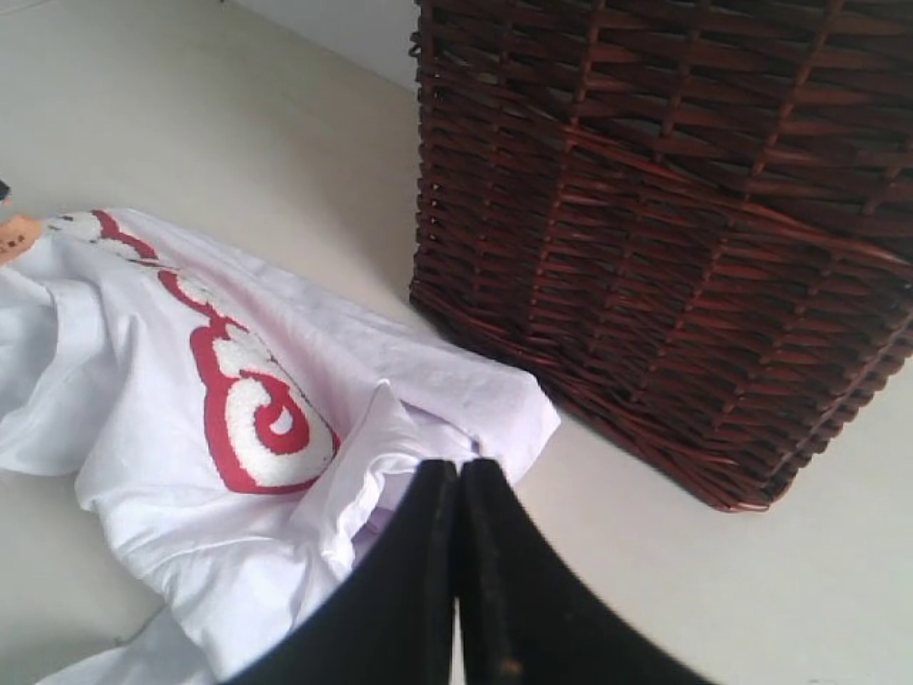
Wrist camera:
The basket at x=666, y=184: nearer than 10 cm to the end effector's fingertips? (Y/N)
N
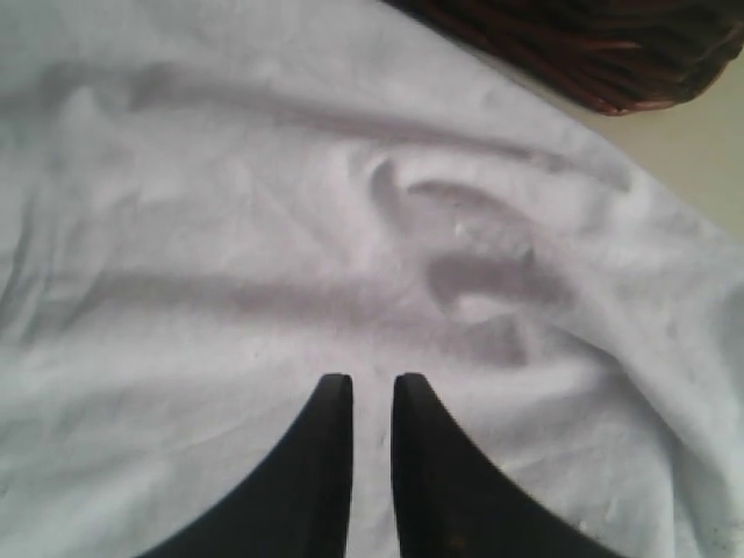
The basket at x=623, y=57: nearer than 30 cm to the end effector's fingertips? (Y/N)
Y
